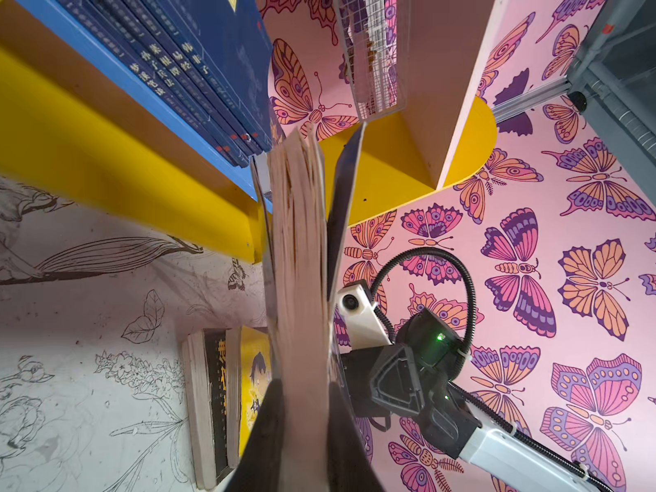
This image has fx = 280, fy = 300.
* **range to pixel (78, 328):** 9 in
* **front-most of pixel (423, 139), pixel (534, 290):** pixel (423, 139)
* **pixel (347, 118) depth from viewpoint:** 29 in
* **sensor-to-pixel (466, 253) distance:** 33 in
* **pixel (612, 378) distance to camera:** 27 in
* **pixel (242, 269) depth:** 21 in
